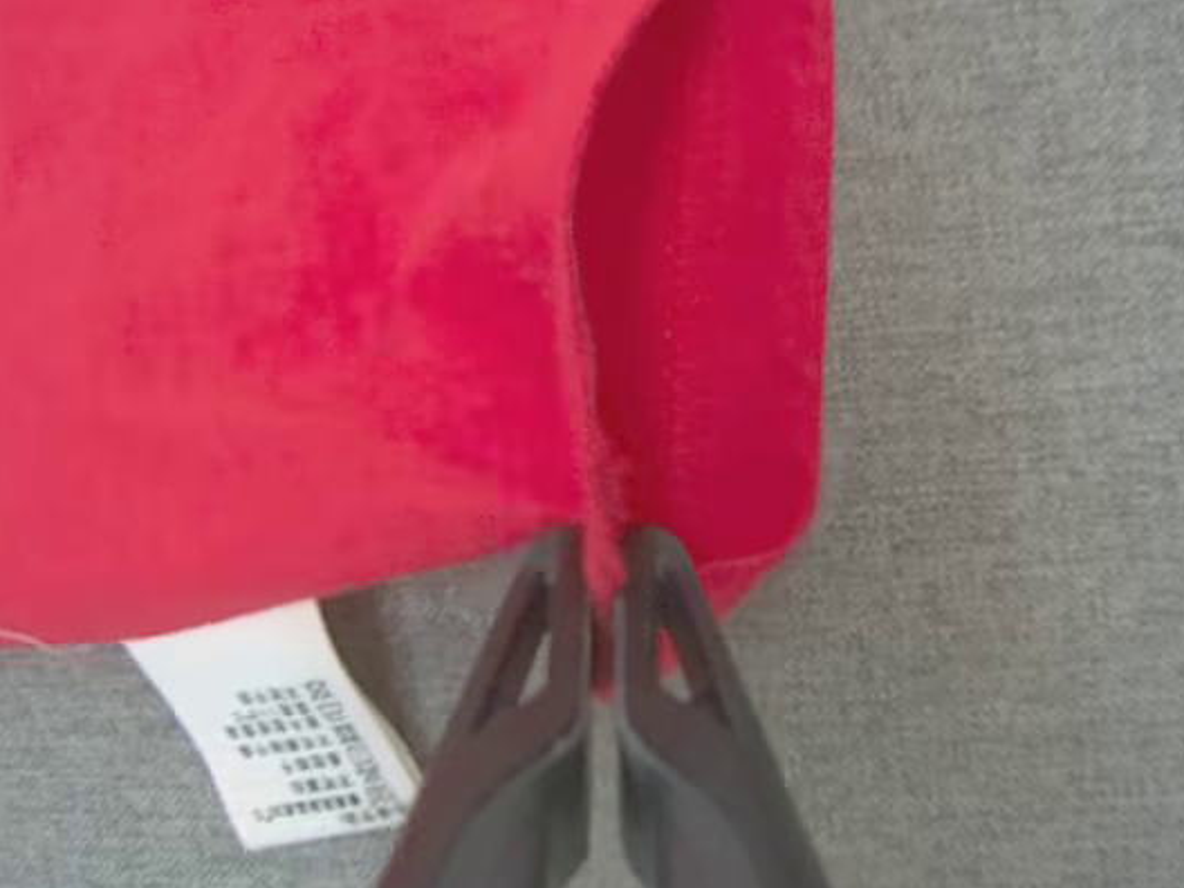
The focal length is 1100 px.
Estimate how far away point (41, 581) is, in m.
0.133
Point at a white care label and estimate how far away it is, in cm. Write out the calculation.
Pixel: (308, 763)
Edges: (220, 623), (345, 832)
Size in the image = sqrt((345 - 220)^2 + (832 - 623)^2) = 244 px
Real size ≈ 2.8 cm
Distance = focal length * real size / size in the image = 1100 * 2.8 / 244 = 12.6 cm
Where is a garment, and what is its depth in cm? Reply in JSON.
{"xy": [19, 106], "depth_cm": 13.6}
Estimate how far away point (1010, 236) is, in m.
0.116
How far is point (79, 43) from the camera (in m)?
0.135
